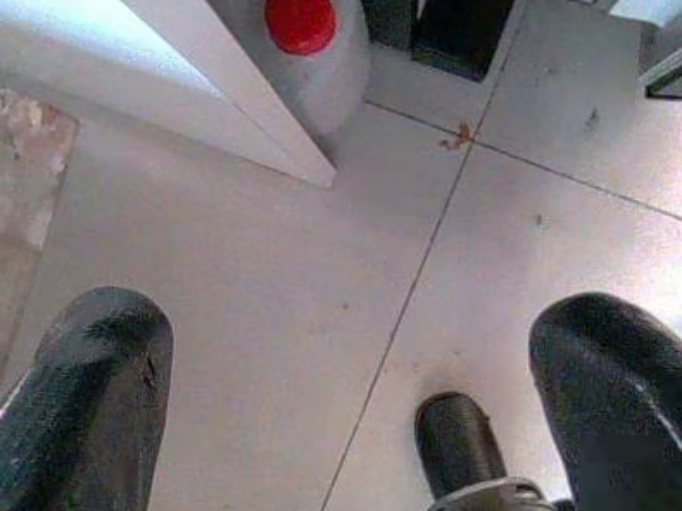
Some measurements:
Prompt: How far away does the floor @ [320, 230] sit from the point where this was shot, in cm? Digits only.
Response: 68.0

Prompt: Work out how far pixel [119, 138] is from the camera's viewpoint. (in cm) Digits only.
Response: 69.4

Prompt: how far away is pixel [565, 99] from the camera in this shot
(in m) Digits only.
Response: 0.660

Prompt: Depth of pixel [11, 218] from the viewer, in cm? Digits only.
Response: 76.1

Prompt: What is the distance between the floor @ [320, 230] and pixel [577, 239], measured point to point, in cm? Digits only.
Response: 23.5

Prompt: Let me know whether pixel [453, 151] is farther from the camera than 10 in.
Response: yes

